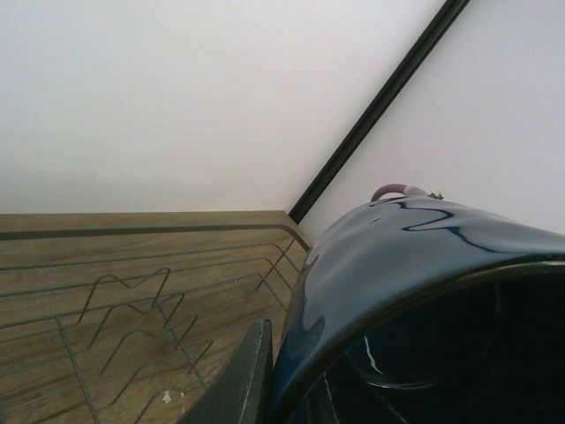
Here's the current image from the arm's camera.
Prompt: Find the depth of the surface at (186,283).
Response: 500 millimeters.

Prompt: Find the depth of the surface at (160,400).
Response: 353 millimeters.

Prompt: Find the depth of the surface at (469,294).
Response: 129 millimeters.

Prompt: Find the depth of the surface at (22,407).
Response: 287 millimeters.

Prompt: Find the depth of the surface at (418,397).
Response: 131 millimeters.

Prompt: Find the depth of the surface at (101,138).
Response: 432 millimeters.

